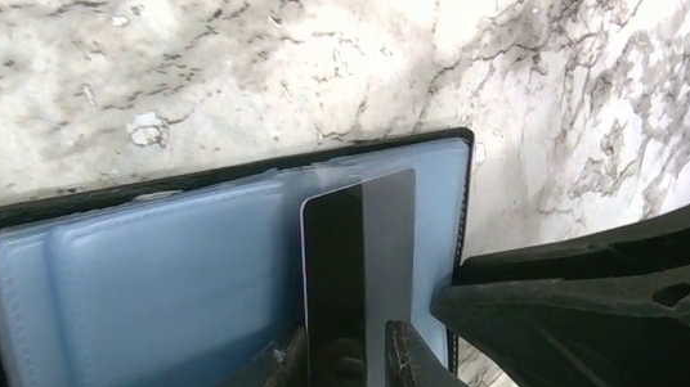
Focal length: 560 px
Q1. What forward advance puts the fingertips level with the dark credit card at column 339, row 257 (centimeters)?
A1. 1.8 centimeters

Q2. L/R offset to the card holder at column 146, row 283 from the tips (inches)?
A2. Left: 1.6 inches

